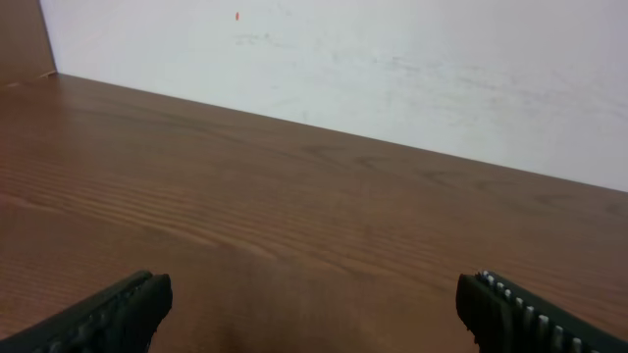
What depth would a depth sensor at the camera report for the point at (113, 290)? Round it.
0.08 m
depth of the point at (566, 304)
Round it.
0.35 m
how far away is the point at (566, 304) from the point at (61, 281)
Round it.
0.51 m
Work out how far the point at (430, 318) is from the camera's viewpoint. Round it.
0.30 m
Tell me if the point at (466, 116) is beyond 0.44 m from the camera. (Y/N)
Y
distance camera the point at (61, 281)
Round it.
0.27 m
